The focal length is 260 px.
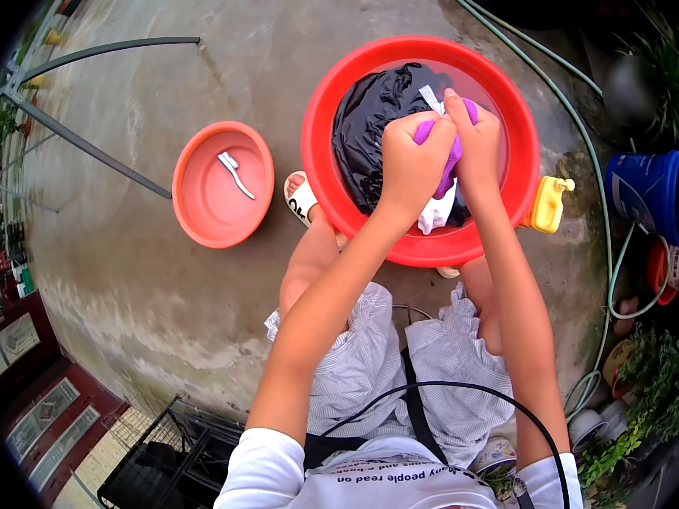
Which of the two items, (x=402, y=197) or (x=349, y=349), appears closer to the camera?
(x=402, y=197)

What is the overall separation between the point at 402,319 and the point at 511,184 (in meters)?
0.530

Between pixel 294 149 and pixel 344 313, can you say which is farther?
pixel 294 149

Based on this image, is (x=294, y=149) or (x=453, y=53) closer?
(x=453, y=53)

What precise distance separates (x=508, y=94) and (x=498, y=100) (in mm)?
36

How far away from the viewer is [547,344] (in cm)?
21.3

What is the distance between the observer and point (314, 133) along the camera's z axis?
1.883 ft

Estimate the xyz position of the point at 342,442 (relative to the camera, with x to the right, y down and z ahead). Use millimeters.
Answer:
(-1, 338, 382)

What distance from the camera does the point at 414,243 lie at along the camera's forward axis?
2.352 ft

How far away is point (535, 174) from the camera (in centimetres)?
49.3

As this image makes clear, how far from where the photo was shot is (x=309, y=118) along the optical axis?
56.1 cm

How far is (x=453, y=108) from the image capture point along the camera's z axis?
0.190 m

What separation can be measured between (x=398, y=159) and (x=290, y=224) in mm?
658

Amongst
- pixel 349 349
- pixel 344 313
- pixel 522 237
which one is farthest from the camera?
pixel 522 237

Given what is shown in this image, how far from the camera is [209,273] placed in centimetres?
90.8

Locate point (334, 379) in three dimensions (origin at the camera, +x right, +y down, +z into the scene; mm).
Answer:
(-10, 183, 352)

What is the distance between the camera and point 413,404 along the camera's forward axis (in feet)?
1.365

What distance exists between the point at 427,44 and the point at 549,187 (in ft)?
1.583

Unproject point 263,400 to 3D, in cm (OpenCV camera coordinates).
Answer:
(-8.5, 15.7, 24.3)

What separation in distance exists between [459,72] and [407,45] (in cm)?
19.6

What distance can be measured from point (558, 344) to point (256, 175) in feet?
4.228

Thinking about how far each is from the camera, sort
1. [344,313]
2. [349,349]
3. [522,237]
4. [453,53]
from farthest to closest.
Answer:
[522,237]
[453,53]
[349,349]
[344,313]

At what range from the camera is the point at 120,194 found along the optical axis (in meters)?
0.934
